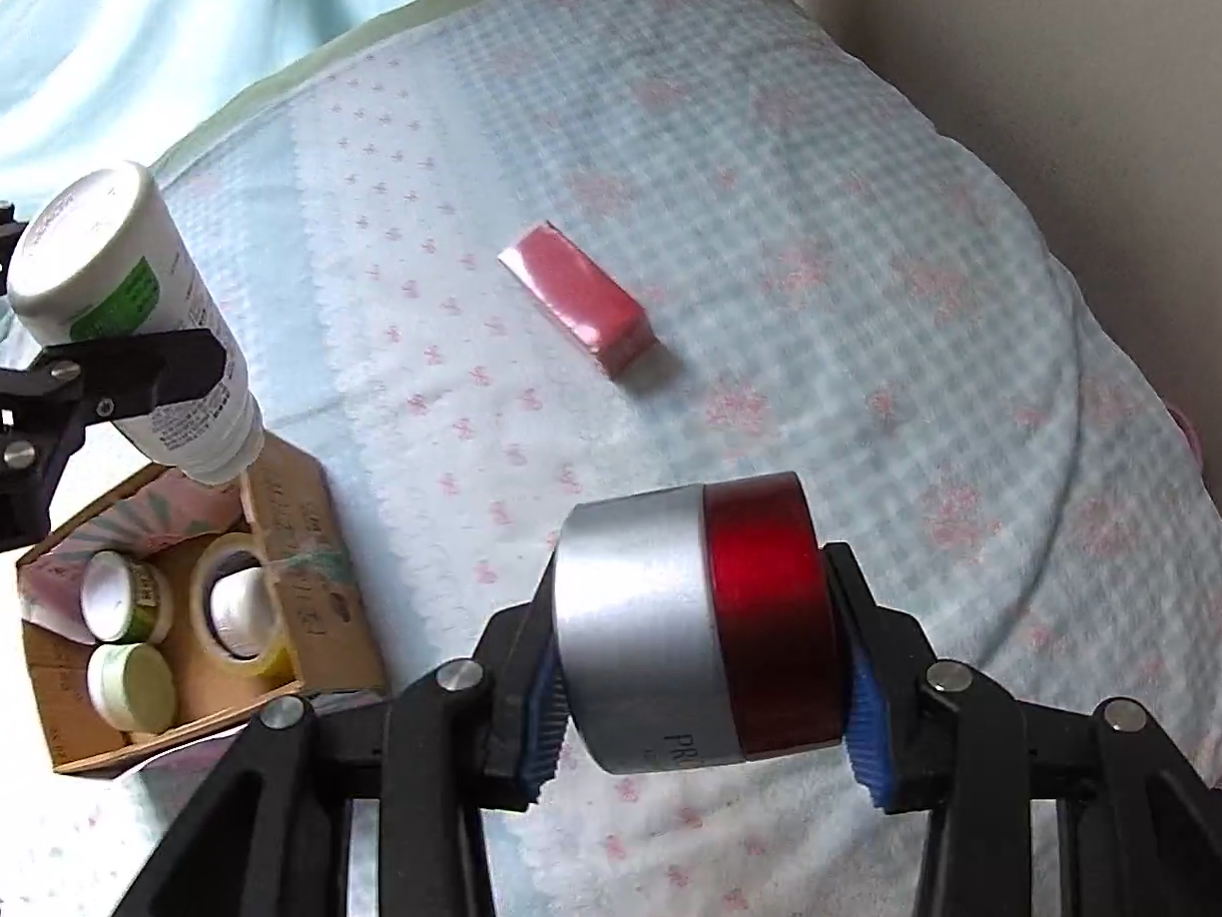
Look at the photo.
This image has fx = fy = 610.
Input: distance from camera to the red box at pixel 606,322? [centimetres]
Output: 35.0
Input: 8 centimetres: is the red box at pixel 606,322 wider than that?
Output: Nope
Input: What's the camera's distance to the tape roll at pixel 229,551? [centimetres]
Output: 30.1
